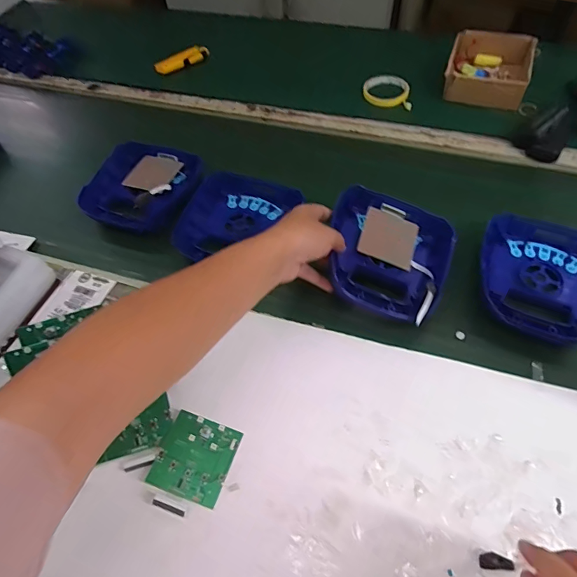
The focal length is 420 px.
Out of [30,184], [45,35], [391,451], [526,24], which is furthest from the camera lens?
[526,24]

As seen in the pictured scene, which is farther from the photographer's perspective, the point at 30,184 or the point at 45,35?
the point at 45,35

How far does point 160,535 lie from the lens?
393 mm

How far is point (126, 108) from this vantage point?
89.7 centimetres

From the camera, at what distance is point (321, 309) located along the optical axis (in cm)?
63.9

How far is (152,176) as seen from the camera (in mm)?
713

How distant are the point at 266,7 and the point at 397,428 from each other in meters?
1.963

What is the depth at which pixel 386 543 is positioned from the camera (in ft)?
1.279

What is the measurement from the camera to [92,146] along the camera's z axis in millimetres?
941

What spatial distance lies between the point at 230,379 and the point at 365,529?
8.17 inches

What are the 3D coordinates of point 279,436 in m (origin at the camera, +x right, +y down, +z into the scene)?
(-0.009, 0.159, 0.452)

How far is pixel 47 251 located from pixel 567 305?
29.38 inches

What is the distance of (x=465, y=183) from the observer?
0.828m

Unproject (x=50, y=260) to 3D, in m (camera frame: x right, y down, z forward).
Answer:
(-0.331, -0.039, 0.585)

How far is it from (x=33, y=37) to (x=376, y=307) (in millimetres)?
1123

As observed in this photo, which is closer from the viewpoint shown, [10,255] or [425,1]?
[10,255]

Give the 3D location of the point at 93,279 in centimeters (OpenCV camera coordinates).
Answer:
(-27.7, -1.3, 59.7)

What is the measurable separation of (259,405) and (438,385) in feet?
0.663

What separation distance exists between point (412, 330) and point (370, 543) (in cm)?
30.7

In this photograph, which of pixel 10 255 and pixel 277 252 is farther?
pixel 10 255

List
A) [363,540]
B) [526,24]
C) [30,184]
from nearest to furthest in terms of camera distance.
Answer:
[363,540] → [30,184] → [526,24]

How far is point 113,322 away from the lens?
12.69 inches

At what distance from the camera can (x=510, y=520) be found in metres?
0.397
